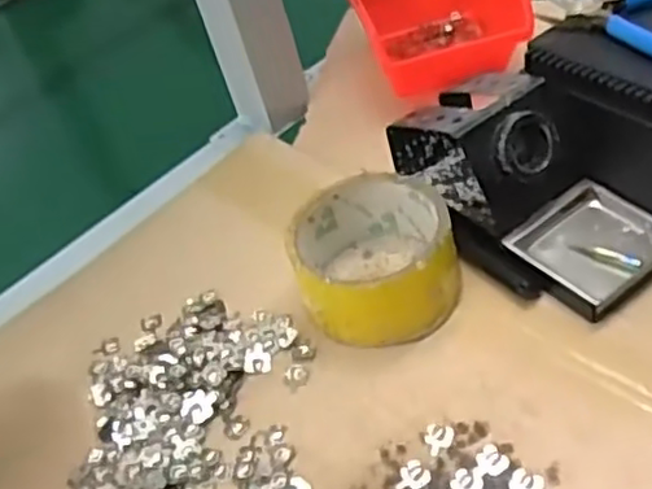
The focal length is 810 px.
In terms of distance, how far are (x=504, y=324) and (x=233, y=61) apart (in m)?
0.274

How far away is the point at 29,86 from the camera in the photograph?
94.3cm

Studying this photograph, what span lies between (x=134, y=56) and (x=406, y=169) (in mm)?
650

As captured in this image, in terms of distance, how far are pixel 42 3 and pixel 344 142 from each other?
0.548 metres

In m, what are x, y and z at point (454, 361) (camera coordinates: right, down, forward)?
(0.065, 0.059, 0.407)

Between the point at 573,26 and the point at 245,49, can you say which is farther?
the point at 245,49

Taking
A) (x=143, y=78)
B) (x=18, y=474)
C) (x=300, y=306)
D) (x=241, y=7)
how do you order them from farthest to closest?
(x=143, y=78) → (x=241, y=7) → (x=300, y=306) → (x=18, y=474)

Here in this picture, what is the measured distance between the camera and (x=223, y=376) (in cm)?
42.8

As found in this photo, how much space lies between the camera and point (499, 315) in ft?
1.386

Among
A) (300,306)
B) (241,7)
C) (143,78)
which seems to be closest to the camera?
(300,306)

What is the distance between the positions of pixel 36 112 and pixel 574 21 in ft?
2.264

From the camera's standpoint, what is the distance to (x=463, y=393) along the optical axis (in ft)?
1.288

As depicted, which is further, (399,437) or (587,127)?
(587,127)

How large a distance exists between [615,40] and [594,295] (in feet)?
0.456

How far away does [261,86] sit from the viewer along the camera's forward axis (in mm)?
555

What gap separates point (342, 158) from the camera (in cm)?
53.9

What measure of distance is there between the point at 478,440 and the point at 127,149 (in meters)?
0.786

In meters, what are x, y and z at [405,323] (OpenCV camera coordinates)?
(0.040, 0.040, 0.408)

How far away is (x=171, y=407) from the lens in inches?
16.47

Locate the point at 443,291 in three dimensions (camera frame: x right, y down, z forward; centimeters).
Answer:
(6.2, 2.5, 42.3)

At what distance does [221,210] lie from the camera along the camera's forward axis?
0.531 metres

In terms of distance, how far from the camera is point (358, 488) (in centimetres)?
37.1

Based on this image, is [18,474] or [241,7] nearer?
[18,474]
